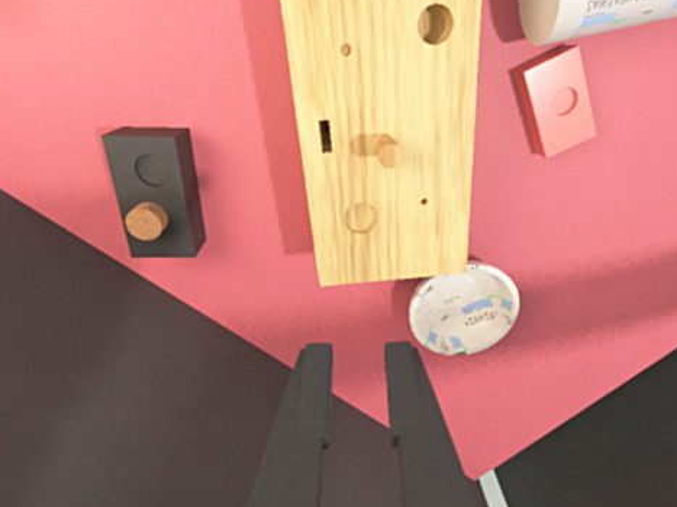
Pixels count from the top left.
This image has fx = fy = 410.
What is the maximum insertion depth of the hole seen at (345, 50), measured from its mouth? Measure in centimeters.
0.4

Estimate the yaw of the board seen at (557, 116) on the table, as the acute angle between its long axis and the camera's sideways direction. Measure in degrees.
63

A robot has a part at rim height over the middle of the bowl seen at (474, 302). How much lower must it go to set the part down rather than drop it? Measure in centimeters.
2.4

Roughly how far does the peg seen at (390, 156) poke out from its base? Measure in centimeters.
2.6

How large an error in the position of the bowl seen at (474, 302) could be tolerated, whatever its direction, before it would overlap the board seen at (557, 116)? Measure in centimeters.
8.6

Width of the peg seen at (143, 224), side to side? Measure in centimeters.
2.2

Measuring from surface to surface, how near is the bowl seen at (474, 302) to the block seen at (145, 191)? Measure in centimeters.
16.3

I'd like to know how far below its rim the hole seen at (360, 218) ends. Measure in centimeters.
0.5

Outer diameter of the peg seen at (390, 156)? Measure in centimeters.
1.3

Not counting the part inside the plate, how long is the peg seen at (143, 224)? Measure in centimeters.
1.2

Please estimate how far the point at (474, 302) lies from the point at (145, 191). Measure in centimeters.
26.4

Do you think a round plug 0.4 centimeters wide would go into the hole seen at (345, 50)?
yes

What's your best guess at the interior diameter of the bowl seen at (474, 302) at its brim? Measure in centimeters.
7.9

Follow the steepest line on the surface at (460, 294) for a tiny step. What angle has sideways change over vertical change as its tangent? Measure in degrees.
90

